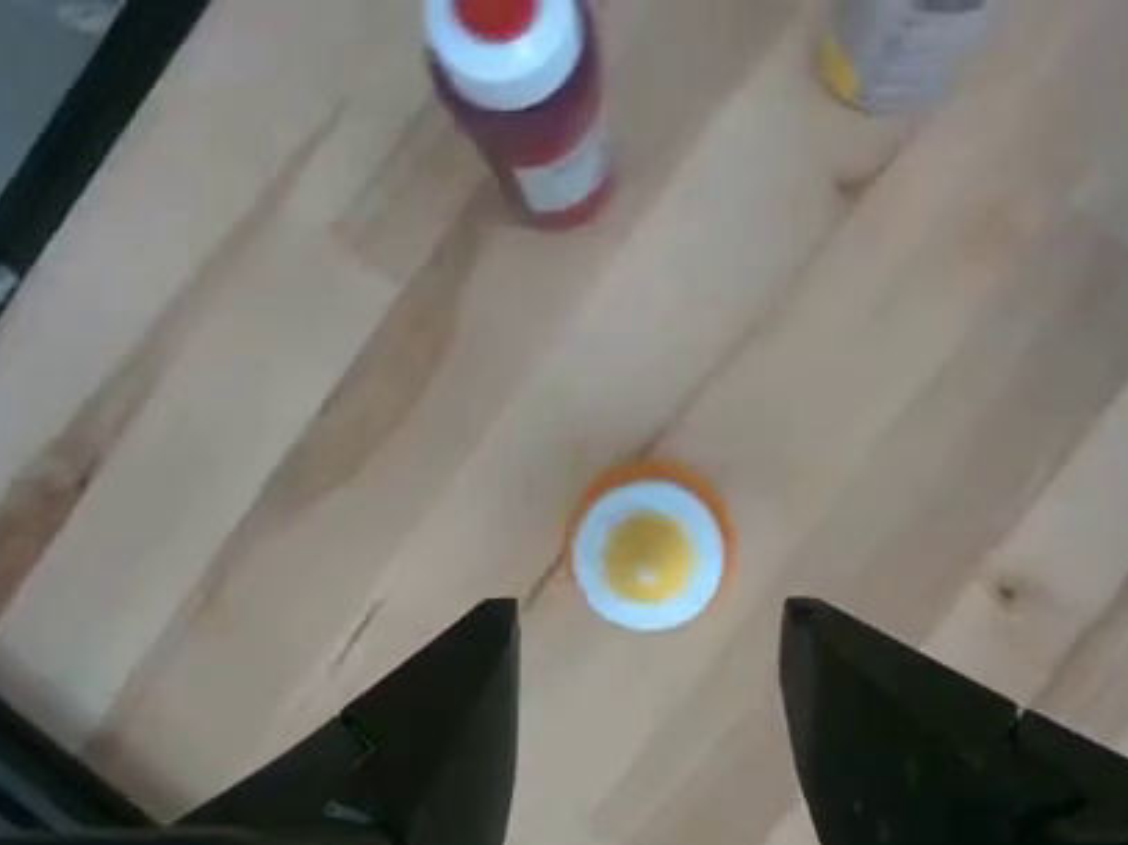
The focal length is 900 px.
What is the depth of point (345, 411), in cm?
26.2
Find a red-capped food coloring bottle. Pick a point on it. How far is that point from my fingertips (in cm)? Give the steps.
Where the fingertips would meet: at (667, 650), depth ≈ 10.9 cm
Red-capped food coloring bottle: at (511, 45), depth ≈ 15.7 cm
Forward = object depth − fingertip depth = 15.7 − 10.9 = 4.8 cm
Right of the fingertips ≈ -2.3 cm
Down from the fingertips ≈ -9.8 cm
Straight-line distance = √(forward² + right² + down²) = √(4.8² + (-2.3)² + (-9.8)²) = 11.2 cm
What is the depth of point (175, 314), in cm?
26.5
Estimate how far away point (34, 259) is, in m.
0.268
